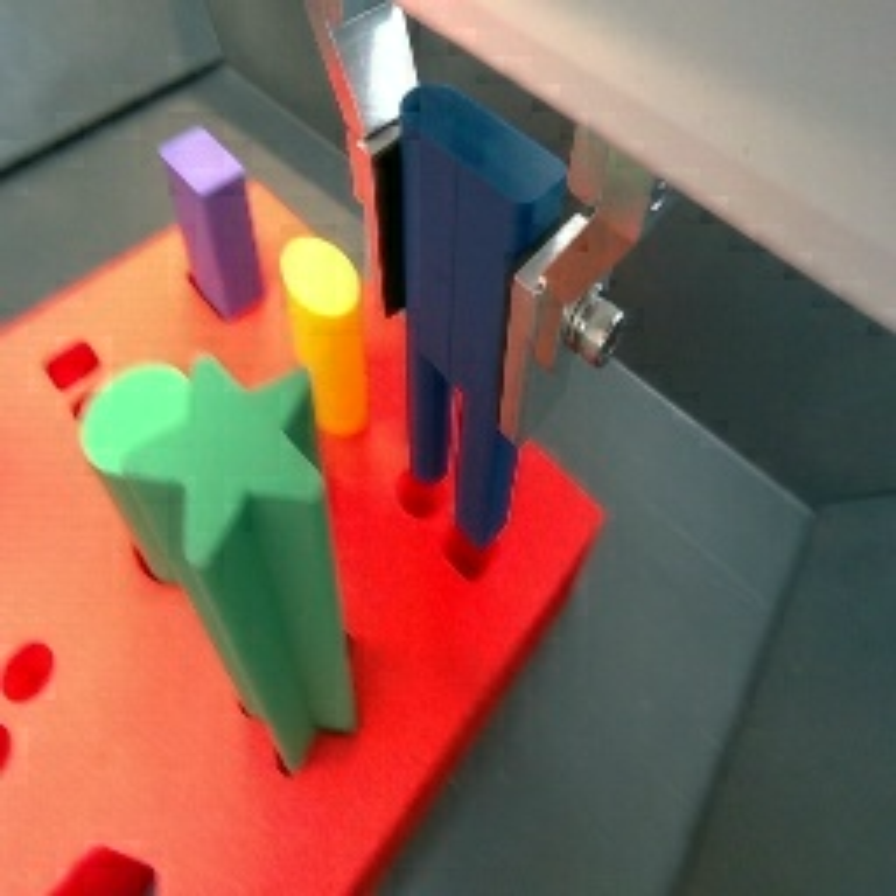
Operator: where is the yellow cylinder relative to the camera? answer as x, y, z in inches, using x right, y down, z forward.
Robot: (-1.5, -1.2, 7.5)
